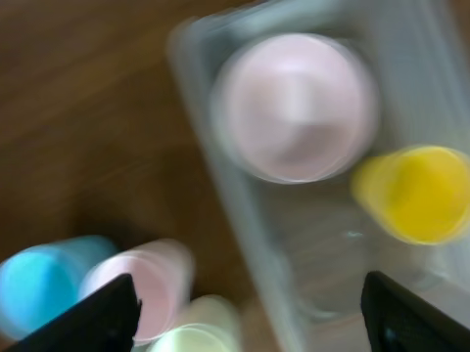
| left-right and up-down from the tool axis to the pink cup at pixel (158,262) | left: 8.2 cm / down: 11.3 cm |
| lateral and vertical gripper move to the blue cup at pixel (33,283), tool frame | left: 18.9 cm / down: 12.9 cm |
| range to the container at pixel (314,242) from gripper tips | 24.9 cm |
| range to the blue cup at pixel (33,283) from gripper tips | 26.4 cm |
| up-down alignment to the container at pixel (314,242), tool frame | down: 13.6 cm |
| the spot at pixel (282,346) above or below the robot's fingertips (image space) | below |
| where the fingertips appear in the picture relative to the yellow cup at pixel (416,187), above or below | below |
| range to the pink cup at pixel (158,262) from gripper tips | 19.8 cm |
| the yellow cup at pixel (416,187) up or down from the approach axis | down |
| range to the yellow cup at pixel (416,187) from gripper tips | 18.2 cm |
